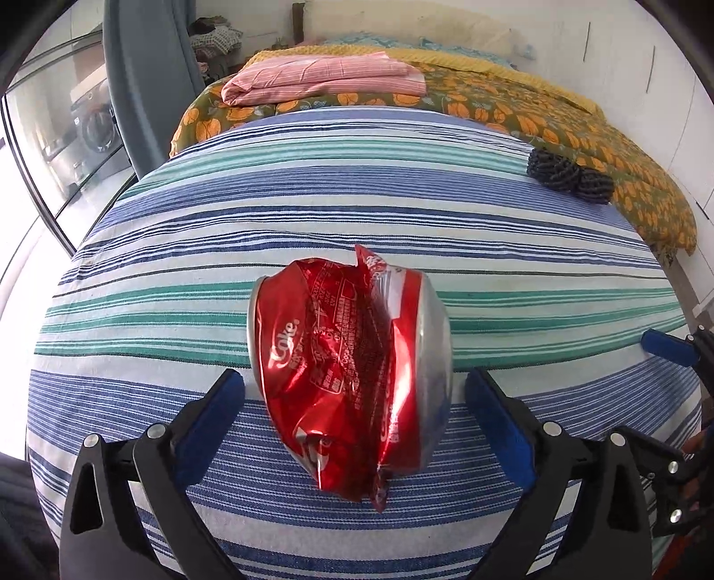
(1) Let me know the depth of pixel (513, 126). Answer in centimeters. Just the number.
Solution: 35.6
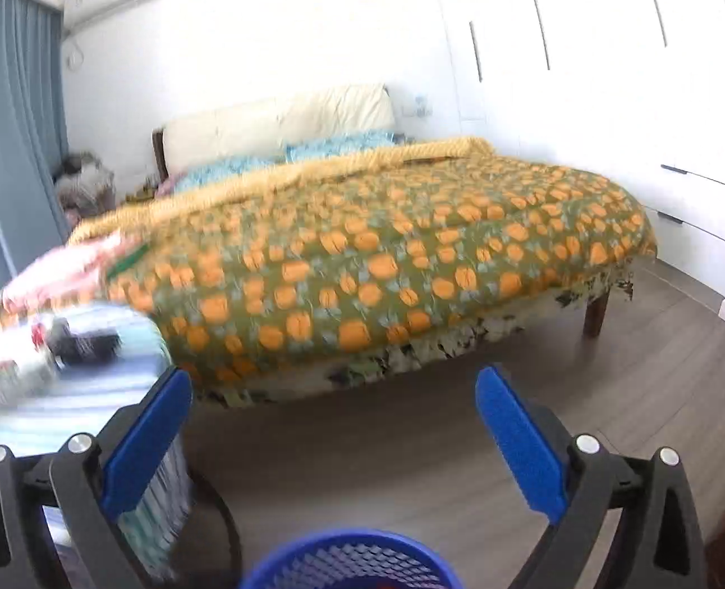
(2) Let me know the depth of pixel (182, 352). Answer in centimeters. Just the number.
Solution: 54.3
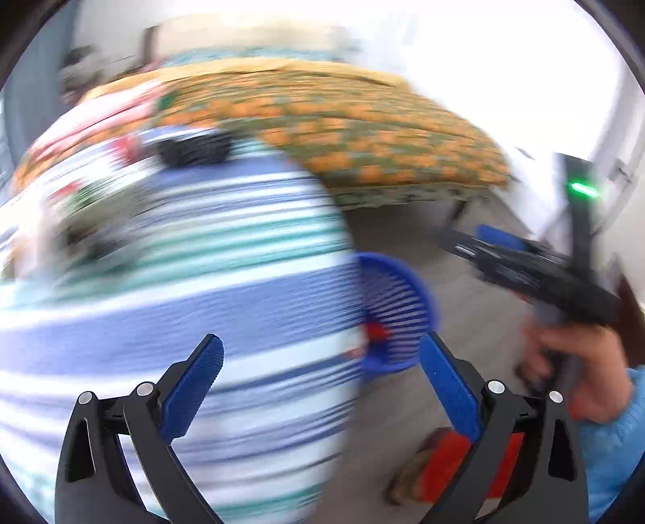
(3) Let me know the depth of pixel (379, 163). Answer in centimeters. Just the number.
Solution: 54.7
